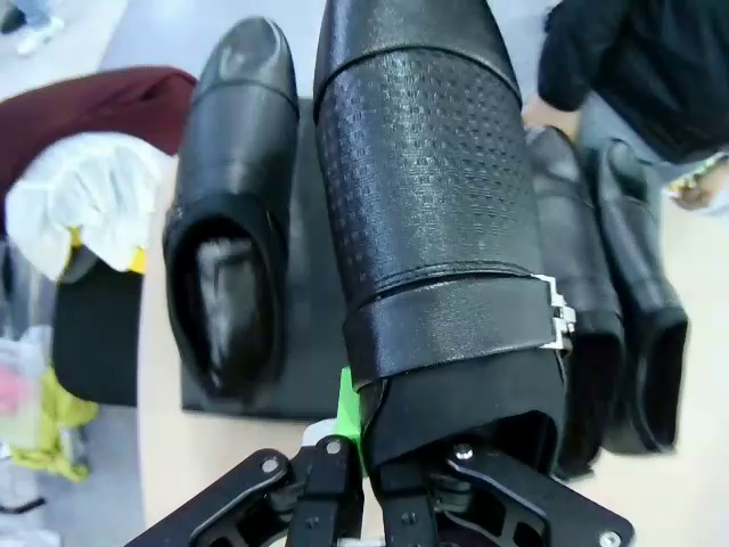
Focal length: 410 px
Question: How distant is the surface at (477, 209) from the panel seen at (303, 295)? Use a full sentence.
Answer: The straight-line distance between the panel seen at (303, 295) and the surface at (477, 209) is 8.6 in.

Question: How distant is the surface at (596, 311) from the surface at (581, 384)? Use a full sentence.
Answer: The straight-line distance between the surface at (581, 384) and the surface at (596, 311) is 2.0 in.

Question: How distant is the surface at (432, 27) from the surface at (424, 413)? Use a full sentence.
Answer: The straight-line distance between the surface at (424, 413) and the surface at (432, 27) is 4.3 in.

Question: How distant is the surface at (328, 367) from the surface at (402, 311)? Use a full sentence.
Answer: The straight-line distance between the surface at (402, 311) and the surface at (328, 367) is 8.7 in.

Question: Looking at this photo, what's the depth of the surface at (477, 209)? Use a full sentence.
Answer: From the lens, the surface at (477, 209) is about 4.1 in away.

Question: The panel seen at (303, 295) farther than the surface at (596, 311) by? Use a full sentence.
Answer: The depth gap between the surface at (596, 311) and the farther panel seen at (303, 295) is 2.9 in.

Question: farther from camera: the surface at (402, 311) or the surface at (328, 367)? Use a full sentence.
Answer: Of the surface at (402, 311) and the surface at (328, 367), the one sitting further away is the surface at (328, 367).

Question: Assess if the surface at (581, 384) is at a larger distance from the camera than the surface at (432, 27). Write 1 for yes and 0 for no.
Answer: 1

